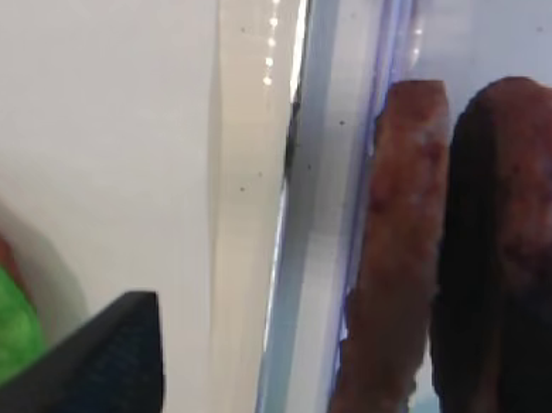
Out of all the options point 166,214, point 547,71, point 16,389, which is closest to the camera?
point 16,389

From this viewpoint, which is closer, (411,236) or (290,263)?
(411,236)

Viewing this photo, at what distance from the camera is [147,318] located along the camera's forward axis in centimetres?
11.5

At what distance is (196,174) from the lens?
0.218m

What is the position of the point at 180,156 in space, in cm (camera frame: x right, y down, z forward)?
(-2.9, -1.6, 21.7)

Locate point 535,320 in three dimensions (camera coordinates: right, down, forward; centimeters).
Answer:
(3.9, 1.7, 10.2)

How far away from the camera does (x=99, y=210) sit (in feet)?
0.735

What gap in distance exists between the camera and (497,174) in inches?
5.33

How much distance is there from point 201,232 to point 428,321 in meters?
0.110

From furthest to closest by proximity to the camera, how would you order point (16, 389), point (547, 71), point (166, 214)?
1. point (166, 214)
2. point (547, 71)
3. point (16, 389)

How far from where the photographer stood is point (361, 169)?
21.6 centimetres

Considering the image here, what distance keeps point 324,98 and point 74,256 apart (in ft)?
0.313

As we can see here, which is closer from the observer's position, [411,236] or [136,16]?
[411,236]

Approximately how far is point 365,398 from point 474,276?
34 millimetres

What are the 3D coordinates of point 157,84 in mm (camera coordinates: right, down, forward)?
(-35, -37, 211)

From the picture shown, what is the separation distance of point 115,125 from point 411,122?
0.109m

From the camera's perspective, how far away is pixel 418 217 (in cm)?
12.6

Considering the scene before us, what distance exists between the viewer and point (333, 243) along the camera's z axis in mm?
224

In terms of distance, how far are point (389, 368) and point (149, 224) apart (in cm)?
11.5

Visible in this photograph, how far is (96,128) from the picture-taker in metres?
0.216

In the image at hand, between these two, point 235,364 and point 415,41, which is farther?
point 235,364

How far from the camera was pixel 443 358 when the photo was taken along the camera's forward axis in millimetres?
160

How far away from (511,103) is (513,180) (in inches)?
0.94
